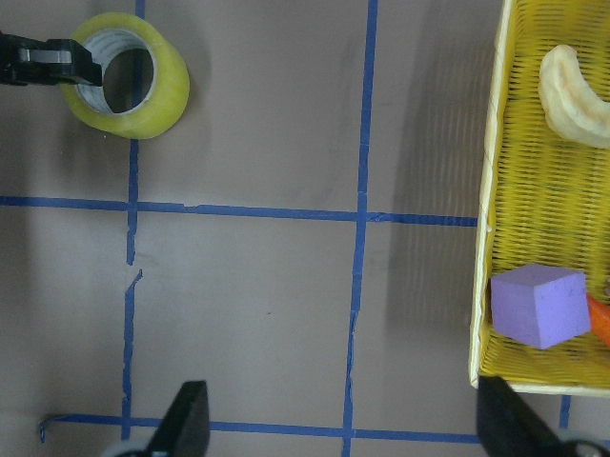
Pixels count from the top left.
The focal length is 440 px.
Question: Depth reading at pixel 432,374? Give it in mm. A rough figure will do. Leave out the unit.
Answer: 477

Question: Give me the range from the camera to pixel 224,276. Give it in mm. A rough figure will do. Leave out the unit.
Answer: 474

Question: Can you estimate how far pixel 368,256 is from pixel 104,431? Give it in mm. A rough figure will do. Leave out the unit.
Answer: 348

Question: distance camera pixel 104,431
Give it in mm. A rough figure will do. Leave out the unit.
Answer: 485

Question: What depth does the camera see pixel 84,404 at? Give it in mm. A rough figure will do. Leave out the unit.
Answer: 484

